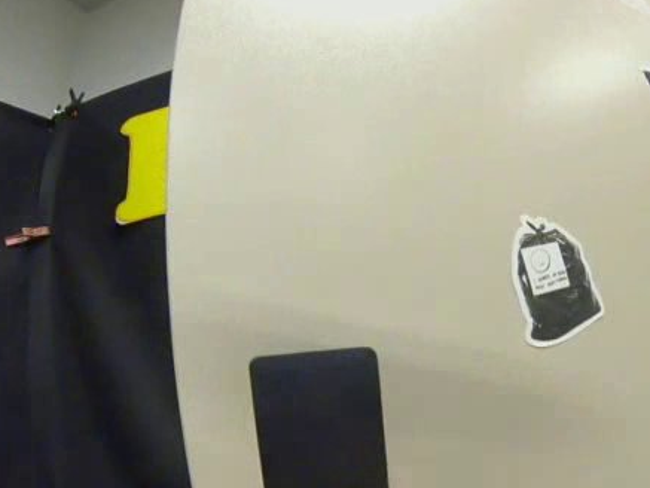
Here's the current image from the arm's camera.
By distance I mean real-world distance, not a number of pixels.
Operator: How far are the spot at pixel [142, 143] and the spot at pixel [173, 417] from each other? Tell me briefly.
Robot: Approximately 0.706 m.
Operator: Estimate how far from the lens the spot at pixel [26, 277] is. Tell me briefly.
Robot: Around 1.014 m.
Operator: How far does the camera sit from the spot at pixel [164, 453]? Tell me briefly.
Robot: Looks like 0.863 m.
